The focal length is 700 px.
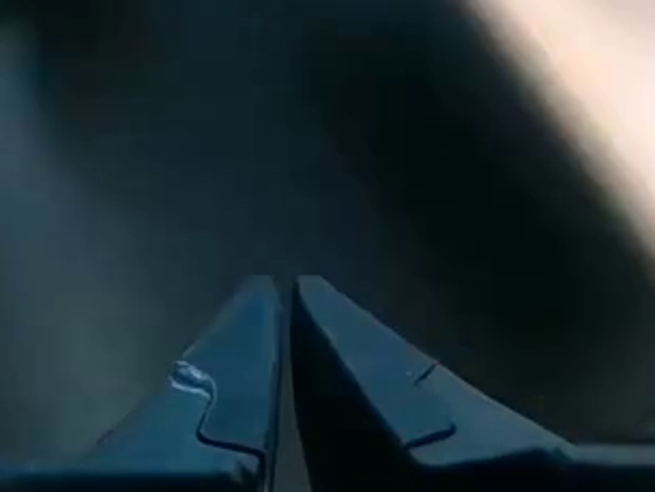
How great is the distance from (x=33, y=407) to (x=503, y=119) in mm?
356

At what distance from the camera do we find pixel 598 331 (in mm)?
466

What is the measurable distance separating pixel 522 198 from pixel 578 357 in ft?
0.343

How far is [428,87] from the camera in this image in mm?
489

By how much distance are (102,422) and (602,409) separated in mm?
301

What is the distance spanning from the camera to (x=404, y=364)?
7.9cm

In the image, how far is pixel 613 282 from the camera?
0.475 metres

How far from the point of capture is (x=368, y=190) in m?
0.466

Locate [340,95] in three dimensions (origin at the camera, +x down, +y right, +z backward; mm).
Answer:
(-103, 7, -478)

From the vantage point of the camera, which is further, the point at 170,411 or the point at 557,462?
the point at 170,411

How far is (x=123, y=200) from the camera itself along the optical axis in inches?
17.34

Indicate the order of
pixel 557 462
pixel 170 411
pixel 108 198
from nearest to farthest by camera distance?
1. pixel 557 462
2. pixel 170 411
3. pixel 108 198

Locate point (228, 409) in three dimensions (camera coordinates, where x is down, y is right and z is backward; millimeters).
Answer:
(15, -10, -67)

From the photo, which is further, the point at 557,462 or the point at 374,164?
the point at 374,164

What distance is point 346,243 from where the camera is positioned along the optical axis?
455 mm

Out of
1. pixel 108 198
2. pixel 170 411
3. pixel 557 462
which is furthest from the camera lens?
pixel 108 198

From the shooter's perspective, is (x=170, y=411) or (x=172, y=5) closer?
(x=170, y=411)

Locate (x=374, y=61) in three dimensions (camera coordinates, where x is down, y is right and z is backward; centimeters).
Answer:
(-12.9, 3.1, -48.8)

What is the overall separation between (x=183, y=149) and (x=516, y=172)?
22.1 centimetres

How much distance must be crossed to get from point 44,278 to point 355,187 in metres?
0.207

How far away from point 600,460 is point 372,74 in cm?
46.4

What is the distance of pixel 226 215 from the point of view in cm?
44.8

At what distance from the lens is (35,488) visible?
0.034 m
